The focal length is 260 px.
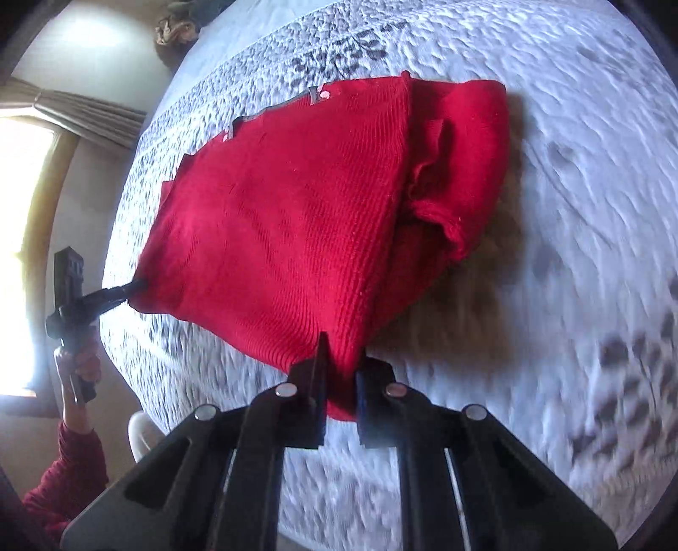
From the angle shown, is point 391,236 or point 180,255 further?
point 180,255

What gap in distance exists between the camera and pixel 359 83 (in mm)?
200

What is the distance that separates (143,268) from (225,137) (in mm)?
227

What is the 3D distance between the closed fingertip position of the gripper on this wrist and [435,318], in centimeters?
6.2

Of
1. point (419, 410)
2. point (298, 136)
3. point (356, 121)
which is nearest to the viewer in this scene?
point (419, 410)

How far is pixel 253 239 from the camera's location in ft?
0.66

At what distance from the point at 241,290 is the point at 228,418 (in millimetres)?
147

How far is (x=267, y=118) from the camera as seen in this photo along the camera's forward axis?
254 millimetres

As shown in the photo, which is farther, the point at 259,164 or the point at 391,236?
the point at 259,164

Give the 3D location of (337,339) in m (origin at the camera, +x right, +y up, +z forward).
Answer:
(-0.001, -0.025, 0.103)

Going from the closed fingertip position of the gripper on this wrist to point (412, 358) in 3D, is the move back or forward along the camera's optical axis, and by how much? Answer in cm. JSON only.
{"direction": "forward", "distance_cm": 2.5}

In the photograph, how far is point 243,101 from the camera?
1.114 feet

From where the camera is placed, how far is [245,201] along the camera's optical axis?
0.22m

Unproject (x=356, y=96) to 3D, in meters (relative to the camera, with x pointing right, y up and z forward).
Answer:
(0.014, 0.160, 0.188)

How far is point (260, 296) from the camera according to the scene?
0.610 ft

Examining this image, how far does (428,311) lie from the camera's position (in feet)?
0.50

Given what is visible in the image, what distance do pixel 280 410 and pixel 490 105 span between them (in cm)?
19.0

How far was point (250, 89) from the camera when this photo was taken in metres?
0.34

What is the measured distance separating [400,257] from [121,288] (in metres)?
0.37

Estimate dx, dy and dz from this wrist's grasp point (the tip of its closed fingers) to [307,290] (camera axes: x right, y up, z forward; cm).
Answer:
(-2.2, 2.9, 3.0)

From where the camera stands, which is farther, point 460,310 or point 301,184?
point 301,184

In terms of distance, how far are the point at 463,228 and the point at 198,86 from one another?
741mm

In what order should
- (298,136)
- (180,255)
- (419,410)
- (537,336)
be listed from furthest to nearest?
(180,255) > (298,136) > (537,336) > (419,410)

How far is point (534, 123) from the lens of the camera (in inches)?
4.85

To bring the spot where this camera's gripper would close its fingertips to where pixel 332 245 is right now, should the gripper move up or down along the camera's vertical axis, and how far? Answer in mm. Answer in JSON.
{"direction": "up", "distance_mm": 55}

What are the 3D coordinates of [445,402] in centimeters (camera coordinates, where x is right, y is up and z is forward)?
(6.5, -7.6, 13.7)

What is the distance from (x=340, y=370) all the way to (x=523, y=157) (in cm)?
17.5
